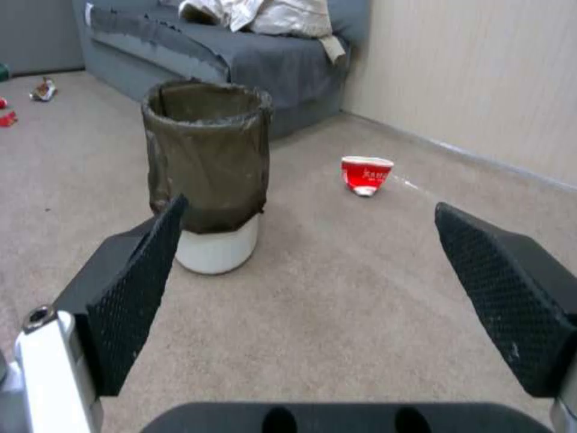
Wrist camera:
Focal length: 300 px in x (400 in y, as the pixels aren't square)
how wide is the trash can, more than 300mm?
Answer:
nope
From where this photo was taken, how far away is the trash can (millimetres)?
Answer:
Roughly 479mm.
